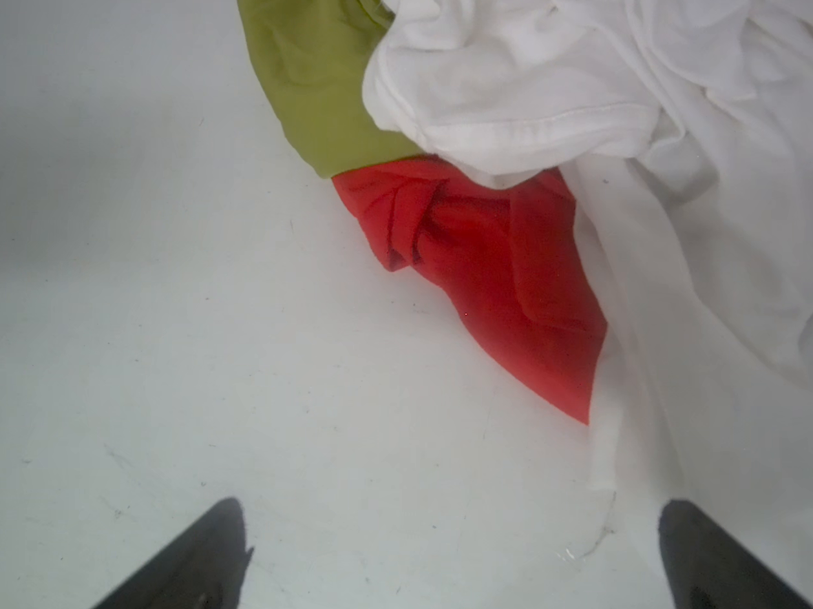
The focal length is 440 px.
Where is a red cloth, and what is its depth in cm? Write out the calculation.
Location: (490, 243)
Endpoints: (454, 306), (562, 179)
Apparent size = √((562 − 454)² + (306 − 179)²) = 167 px
Real size ≈ 7.5 cm
Distance from the camera = focal length × real size ÷ apparent size = 440 × 7.5 ÷ 167 = 19.8 cm
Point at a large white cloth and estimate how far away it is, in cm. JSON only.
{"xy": [744, 55], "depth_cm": 16.1}
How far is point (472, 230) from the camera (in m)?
0.212
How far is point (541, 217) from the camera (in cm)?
19.1
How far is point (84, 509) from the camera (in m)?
0.247
